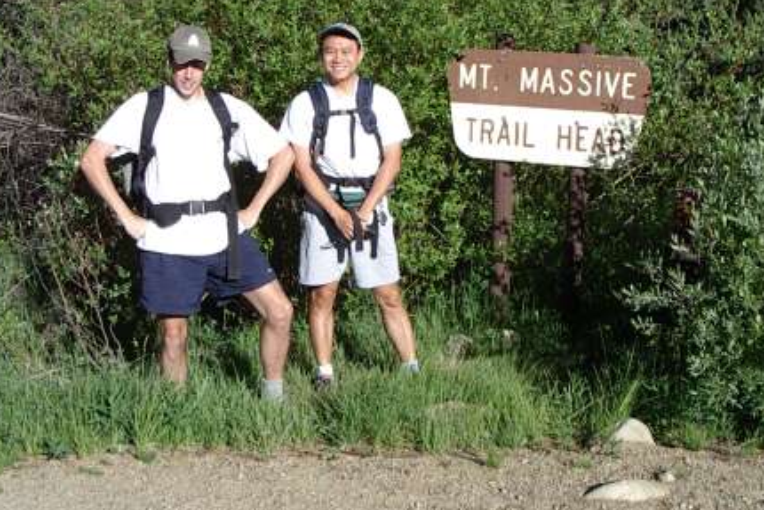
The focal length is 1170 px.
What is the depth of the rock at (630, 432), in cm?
490.0
